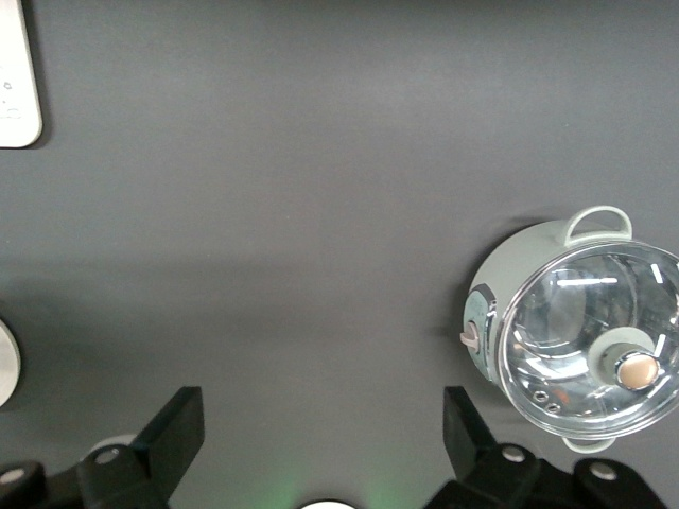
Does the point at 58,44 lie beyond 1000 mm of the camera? Nope.
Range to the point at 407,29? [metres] 0.496 m.
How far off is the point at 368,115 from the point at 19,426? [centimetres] 71.3 cm.
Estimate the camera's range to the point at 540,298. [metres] 0.545 m.
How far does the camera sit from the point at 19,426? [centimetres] 64.1 cm.
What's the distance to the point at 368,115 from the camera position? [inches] 20.5 in.
